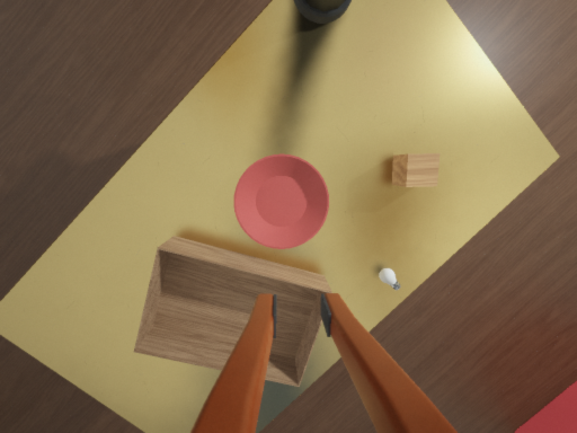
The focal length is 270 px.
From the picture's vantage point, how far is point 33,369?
1.175 m

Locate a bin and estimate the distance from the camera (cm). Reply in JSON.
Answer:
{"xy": [220, 307], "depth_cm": 46.3}

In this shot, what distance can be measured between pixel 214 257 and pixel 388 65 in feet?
1.295

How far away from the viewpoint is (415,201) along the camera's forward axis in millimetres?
454

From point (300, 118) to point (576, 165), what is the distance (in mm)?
1449

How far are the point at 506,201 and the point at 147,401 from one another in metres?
0.738

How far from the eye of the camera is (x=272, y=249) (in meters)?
0.453

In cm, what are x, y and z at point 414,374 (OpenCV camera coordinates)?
(61.7, 77.7, 131.2)

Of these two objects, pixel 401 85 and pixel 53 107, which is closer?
pixel 401 85

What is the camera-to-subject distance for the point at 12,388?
46.68 inches

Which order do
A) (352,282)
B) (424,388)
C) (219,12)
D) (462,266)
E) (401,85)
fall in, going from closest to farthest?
(401,85) → (352,282) → (219,12) → (462,266) → (424,388)

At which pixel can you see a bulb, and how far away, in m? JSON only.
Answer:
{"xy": [389, 277], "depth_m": 0.449}

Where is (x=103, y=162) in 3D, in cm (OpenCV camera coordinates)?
(-71.9, -20.8, 103.7)

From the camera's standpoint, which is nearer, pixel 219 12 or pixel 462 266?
pixel 219 12

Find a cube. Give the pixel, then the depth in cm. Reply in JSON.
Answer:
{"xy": [416, 169], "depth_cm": 39.5}

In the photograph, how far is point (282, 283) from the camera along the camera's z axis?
0.463 m

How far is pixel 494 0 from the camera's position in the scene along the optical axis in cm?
102.2

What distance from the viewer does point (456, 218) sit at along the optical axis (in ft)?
1.525

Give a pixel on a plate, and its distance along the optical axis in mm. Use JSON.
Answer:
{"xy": [281, 201], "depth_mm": 435}

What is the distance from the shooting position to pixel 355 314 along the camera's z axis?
0.486 metres

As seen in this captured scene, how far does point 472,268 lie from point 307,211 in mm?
1160
